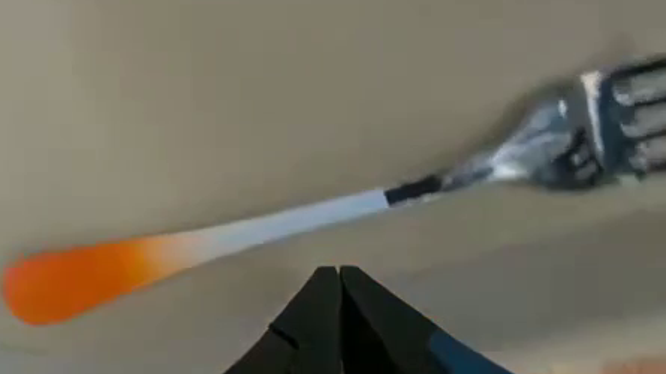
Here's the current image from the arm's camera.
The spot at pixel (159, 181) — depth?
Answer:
127 mm
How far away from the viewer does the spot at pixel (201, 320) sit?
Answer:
137 mm
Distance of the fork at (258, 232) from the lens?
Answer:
128 mm
